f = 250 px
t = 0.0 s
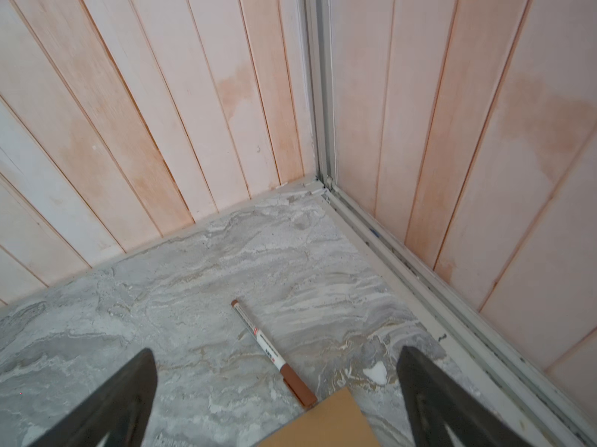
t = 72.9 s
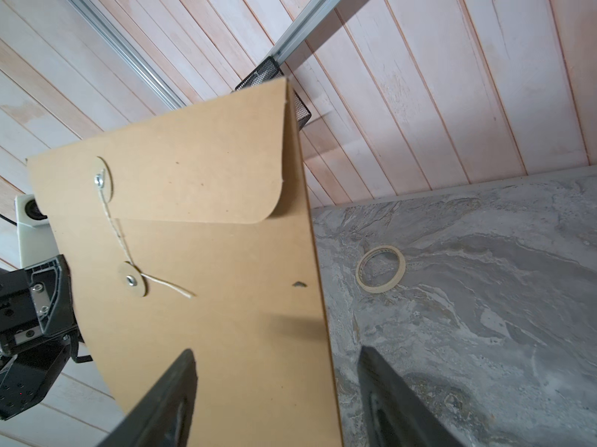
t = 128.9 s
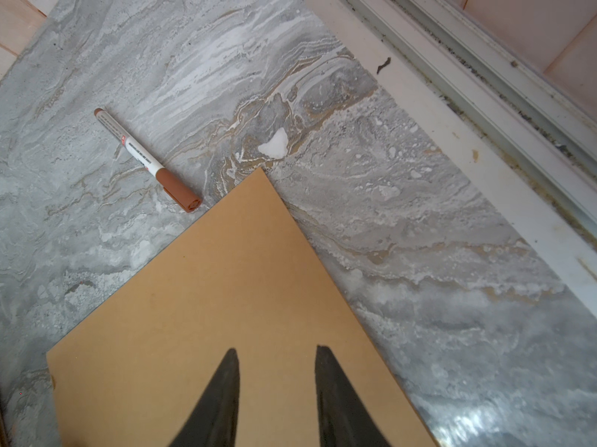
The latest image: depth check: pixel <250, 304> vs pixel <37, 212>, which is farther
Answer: pixel <37, 212>
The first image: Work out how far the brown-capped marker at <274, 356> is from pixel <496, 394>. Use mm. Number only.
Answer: 216
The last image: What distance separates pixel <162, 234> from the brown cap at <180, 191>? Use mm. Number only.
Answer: 37
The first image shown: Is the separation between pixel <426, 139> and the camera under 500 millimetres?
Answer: Yes
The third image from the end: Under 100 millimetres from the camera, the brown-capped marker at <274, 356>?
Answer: No
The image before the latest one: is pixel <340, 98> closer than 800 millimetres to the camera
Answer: Yes
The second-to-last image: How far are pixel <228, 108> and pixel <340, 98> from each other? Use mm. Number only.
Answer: 489
